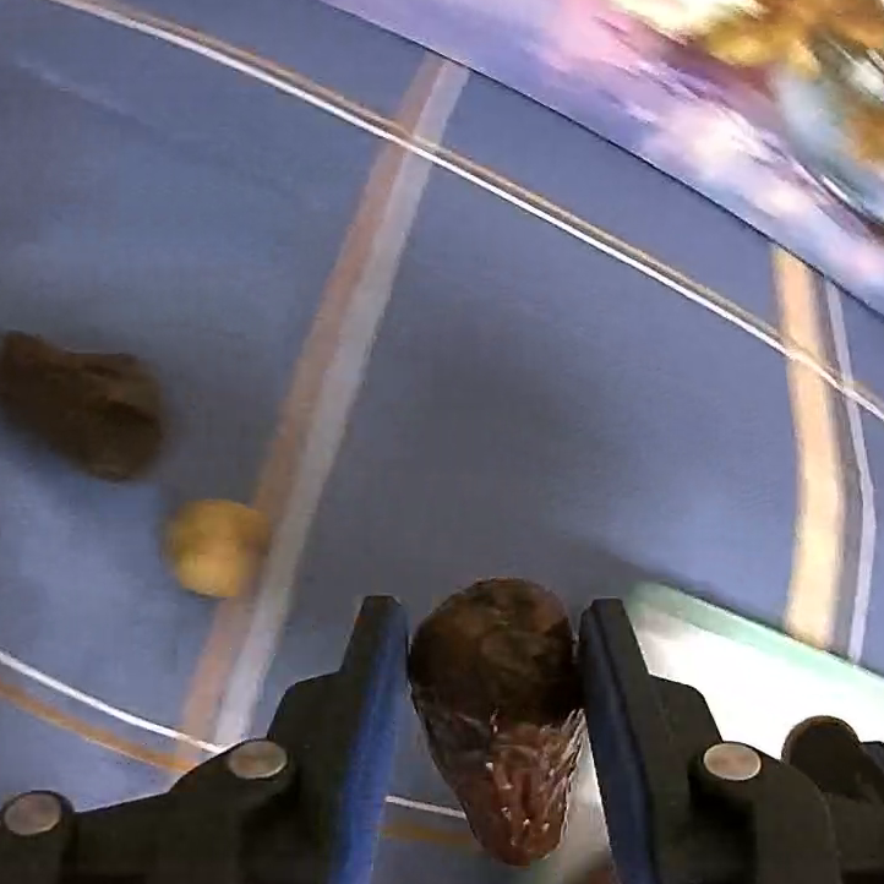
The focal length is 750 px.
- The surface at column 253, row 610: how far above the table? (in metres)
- 0.000m
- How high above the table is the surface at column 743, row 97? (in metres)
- 0.052m
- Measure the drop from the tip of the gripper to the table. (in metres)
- 0.080m
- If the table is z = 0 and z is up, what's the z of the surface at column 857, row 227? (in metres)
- 0.033m
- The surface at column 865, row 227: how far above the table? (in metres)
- 0.035m
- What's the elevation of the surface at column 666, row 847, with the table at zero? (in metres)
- 0.138m
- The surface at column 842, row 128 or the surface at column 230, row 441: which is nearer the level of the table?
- the surface at column 230, row 441
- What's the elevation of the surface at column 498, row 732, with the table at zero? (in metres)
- 0.093m
